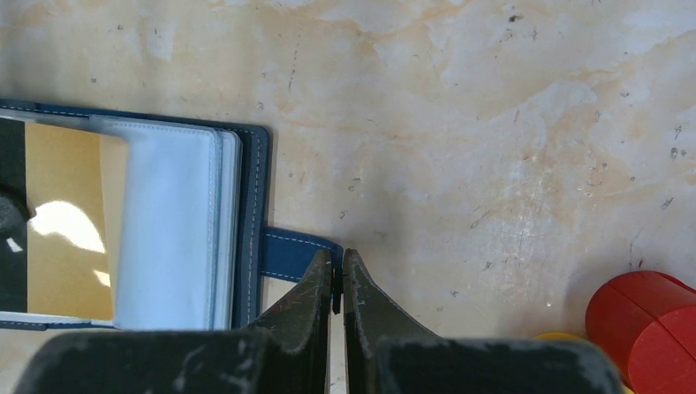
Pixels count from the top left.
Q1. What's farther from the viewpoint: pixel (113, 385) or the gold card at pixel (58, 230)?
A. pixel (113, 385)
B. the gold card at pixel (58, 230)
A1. B

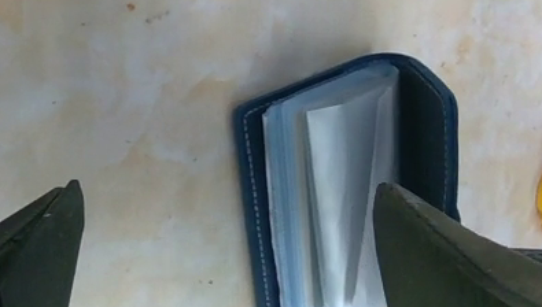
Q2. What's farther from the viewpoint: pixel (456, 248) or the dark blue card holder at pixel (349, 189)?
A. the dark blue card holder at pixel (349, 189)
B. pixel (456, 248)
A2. A

